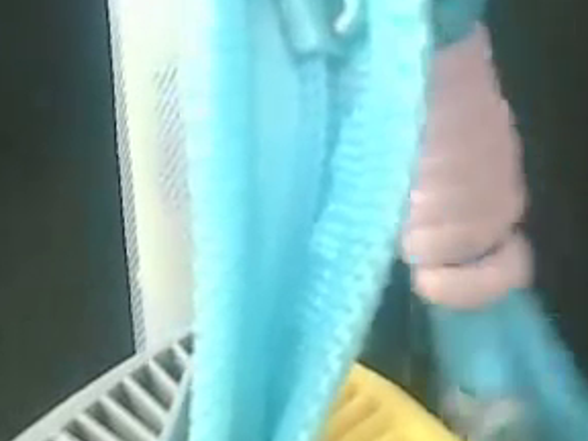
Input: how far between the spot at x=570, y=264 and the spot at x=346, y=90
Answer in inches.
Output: around 8.2 in
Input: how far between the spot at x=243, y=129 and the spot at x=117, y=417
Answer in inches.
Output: around 1.4 in
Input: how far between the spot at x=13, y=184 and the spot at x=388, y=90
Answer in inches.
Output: around 12.8 in
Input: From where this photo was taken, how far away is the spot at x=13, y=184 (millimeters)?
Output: around 398 mm
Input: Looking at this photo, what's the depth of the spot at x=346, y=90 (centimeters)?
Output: around 10.4 cm
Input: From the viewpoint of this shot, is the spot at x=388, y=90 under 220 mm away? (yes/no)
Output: yes
